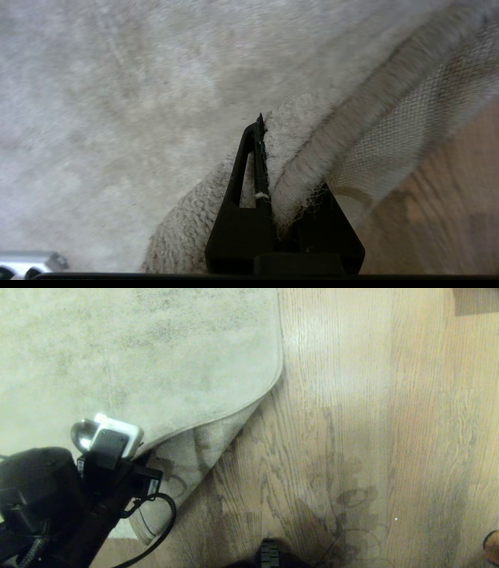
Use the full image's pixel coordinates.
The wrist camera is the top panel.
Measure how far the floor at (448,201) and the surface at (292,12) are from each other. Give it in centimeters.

33.0

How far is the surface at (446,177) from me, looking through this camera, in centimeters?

32.7

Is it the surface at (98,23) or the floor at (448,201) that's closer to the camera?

surface at (98,23)

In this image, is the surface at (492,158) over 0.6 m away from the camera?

No.

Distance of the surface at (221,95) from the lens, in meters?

0.308

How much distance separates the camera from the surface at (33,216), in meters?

0.502

